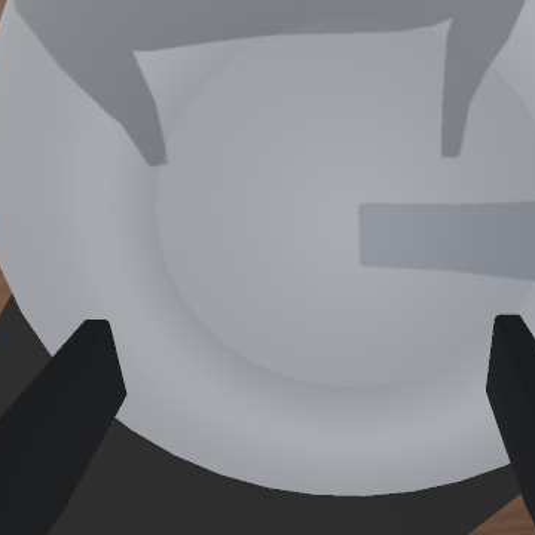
My camera shows the surface at 516,127; should I move up or down in this frame to point straight at it?
Up.
Tell me the horizontal and vertical moves to align the end effector with the plate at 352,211. Give it in mm.
11 millimeters right; 6 millimeters up.
What's the forward offset of the plate from the fingertips along the tool axis? Give it in mm.
69 millimeters.
Does the ray from the fingers go within 50 millimeters of the surface at 327,292?
Yes.
How far forward, along the gripper's axis, is the surface at 327,292 from the tips of the jaws? Give it in mm.
69 millimeters.
teleop check: sideways distance from claw to the surface at 516,127? Give it in mm.
58 millimeters right.
Robot self-check: advance 30 millimeters in gripper direction; still short of the surface at 516,127?
Yes.
